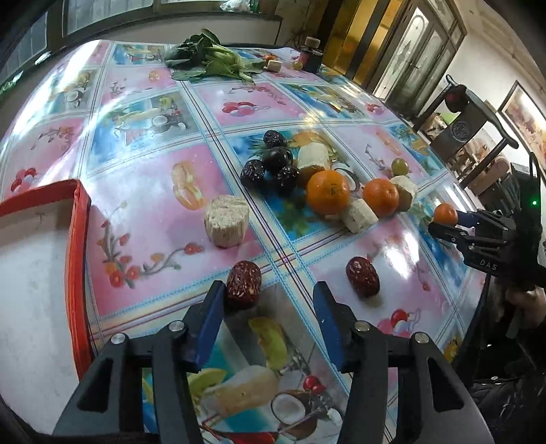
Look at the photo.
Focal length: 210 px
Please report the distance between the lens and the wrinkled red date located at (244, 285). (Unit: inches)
Depth: 4.3in.

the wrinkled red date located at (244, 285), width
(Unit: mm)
I'd say 19mm.

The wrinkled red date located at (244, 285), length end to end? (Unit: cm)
Around 2.9cm, longest side.

